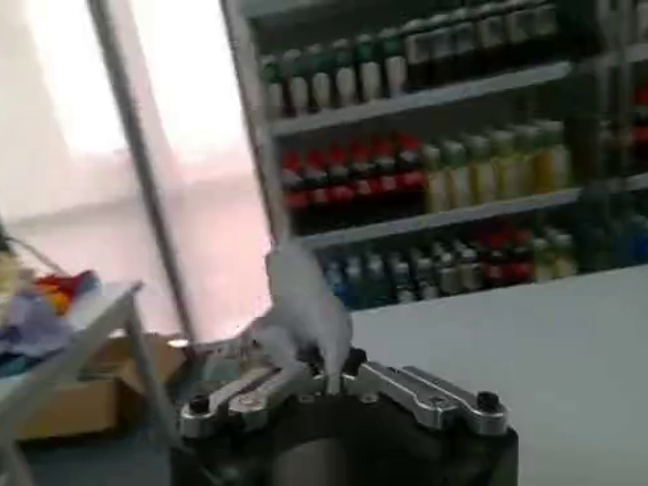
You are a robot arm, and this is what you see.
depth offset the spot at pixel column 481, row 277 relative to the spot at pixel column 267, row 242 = -0.62 m
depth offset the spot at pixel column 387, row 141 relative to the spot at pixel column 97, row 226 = -0.60 m
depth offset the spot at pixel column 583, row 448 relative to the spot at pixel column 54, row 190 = -1.65 m
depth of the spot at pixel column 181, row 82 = 1.85 m
